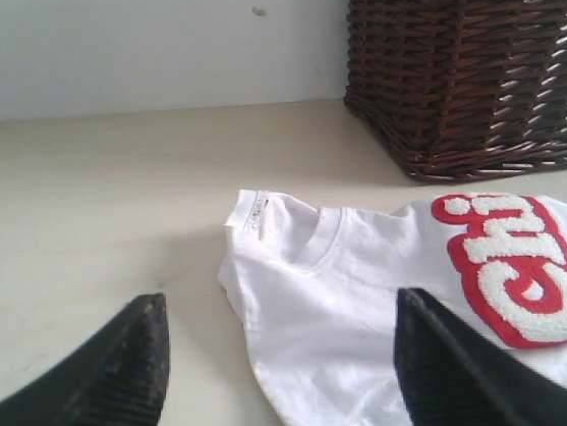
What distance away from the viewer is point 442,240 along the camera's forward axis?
375mm

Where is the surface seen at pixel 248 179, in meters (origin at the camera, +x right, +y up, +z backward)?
(-0.037, 0.035, -0.531)

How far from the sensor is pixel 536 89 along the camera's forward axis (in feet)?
1.555

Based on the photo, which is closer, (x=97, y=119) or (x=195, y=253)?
(x=195, y=253)

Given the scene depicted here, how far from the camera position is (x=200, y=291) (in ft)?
1.277

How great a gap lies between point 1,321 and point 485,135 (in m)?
0.450

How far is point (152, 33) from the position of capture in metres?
0.624

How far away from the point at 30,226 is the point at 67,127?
21.9 cm

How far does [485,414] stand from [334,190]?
444 mm

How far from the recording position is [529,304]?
32.8cm

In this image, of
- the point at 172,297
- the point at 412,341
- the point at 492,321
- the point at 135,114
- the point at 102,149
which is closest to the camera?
the point at 412,341

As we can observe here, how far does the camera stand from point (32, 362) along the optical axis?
13.14 inches

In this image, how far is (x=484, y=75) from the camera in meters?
0.458

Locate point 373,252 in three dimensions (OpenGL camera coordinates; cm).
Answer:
(6.9, -3.0, -39.1)

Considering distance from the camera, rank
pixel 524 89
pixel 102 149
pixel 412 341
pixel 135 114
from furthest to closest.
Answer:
pixel 135 114 → pixel 102 149 → pixel 524 89 → pixel 412 341

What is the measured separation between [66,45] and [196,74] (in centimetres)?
16.2

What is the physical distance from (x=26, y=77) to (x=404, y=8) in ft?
1.525

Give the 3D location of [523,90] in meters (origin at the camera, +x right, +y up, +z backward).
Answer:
(0.224, 0.115, -0.472)

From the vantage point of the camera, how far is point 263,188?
517mm

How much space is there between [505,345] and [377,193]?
0.731 ft

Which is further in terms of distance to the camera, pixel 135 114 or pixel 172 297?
pixel 135 114

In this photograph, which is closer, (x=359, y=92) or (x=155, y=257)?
(x=155, y=257)

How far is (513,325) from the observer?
0.319 metres
